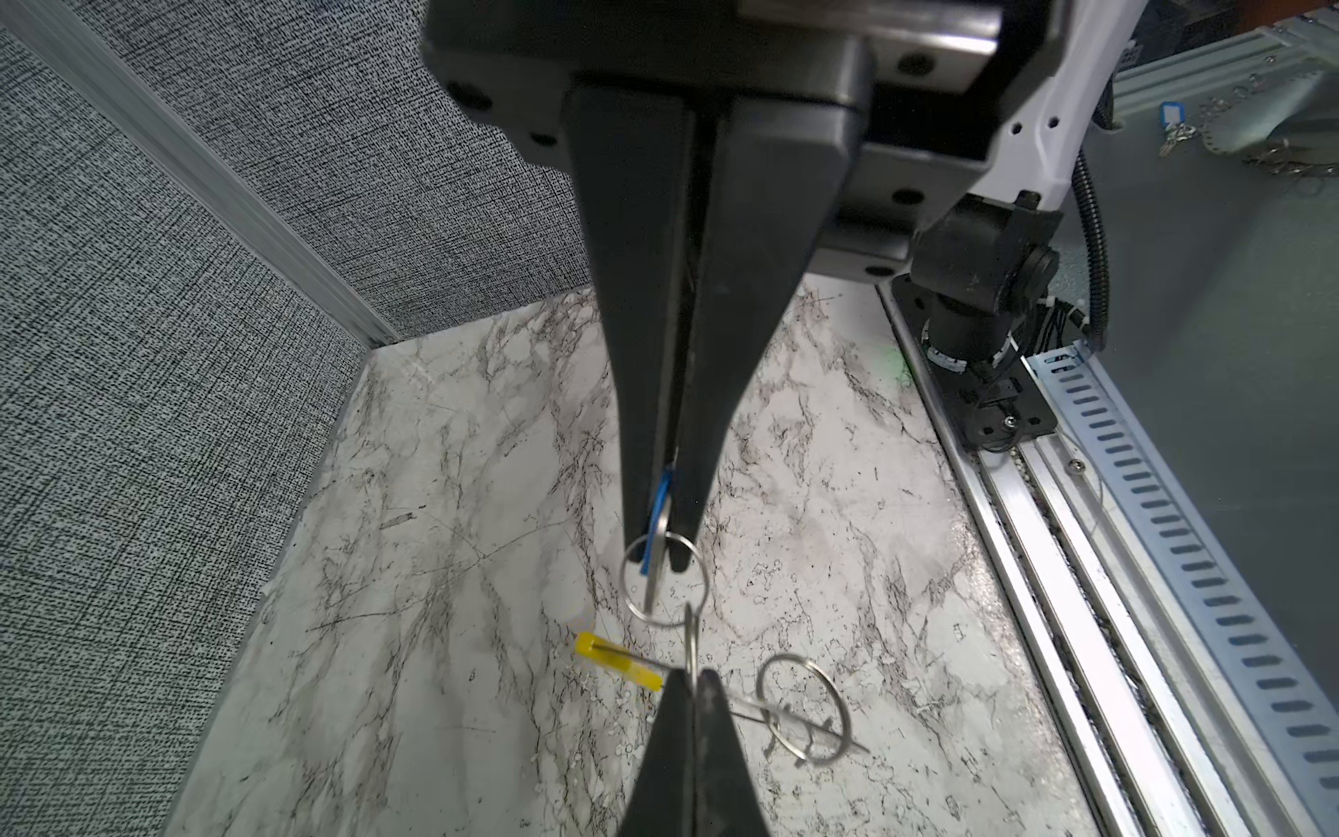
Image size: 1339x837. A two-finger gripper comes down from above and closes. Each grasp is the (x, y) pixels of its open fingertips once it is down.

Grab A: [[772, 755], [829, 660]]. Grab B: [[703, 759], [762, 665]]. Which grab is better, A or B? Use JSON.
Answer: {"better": "A", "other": "finger_hits_object"}

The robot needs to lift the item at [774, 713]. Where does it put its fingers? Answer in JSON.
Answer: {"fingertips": [[767, 756], [833, 659]]}

